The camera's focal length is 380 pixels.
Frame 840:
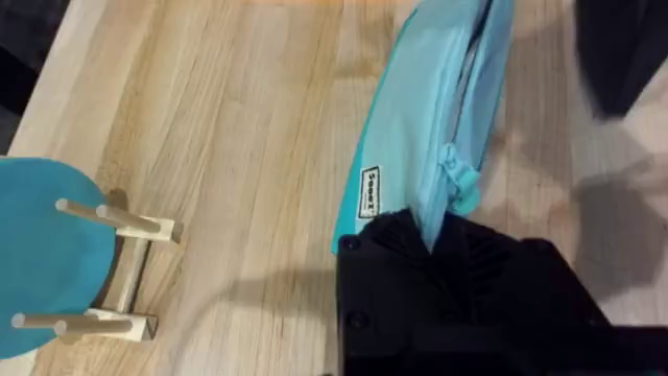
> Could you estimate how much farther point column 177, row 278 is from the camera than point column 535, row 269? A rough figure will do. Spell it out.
Thirteen centimetres.
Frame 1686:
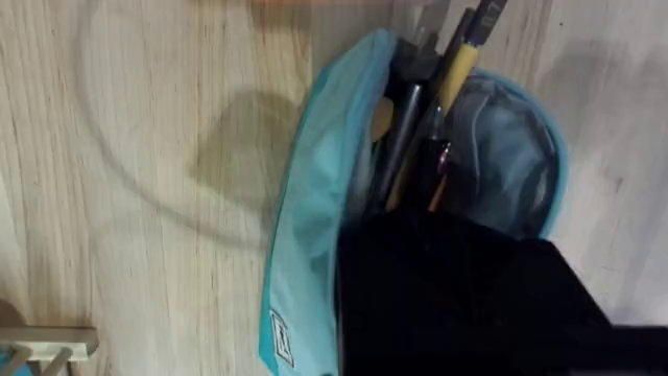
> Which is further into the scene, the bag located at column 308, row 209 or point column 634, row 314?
Point column 634, row 314.
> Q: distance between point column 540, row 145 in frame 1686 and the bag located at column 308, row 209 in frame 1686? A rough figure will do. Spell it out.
Twelve centimetres.
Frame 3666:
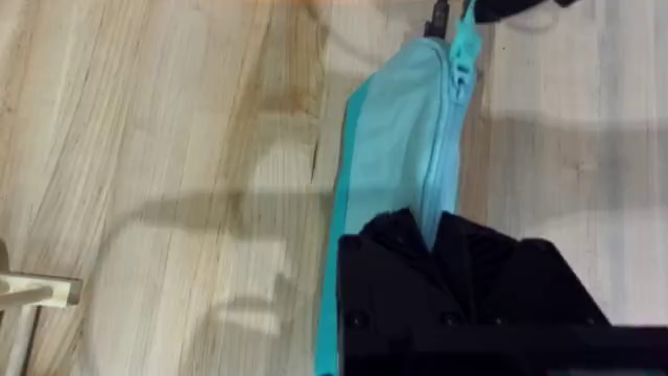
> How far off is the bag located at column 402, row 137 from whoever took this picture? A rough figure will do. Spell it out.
Twenty centimetres.
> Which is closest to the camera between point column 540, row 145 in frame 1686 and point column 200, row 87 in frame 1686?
Point column 540, row 145 in frame 1686.
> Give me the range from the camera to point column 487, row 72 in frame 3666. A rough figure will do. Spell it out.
Thirty-one centimetres.
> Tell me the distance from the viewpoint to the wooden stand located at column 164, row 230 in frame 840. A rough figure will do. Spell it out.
Twenty-seven centimetres.
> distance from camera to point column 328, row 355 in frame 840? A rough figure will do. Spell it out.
Twenty-five centimetres.
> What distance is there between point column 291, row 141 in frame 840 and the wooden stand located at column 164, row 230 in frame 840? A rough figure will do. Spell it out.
Eleven centimetres.
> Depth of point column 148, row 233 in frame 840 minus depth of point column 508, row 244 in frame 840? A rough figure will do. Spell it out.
Eleven centimetres.
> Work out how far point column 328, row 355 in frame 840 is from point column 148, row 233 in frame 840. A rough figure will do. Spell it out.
Fifteen centimetres.
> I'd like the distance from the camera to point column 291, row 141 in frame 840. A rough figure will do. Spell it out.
Thirty centimetres.
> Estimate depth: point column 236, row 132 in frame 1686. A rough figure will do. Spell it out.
Twenty-three centimetres.
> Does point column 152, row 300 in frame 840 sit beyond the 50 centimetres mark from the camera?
No.
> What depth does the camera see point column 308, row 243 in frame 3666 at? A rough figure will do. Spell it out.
Twenty-seven centimetres.
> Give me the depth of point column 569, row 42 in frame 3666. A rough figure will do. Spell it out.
Thirty-two centimetres.
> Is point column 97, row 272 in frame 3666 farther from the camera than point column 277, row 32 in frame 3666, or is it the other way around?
Point column 277, row 32 in frame 3666.
